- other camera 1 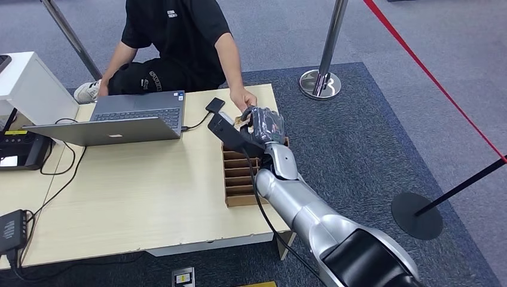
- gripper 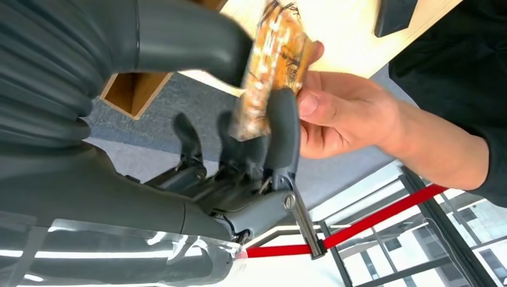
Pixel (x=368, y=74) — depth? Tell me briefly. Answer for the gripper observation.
62.0 centimeters or so.

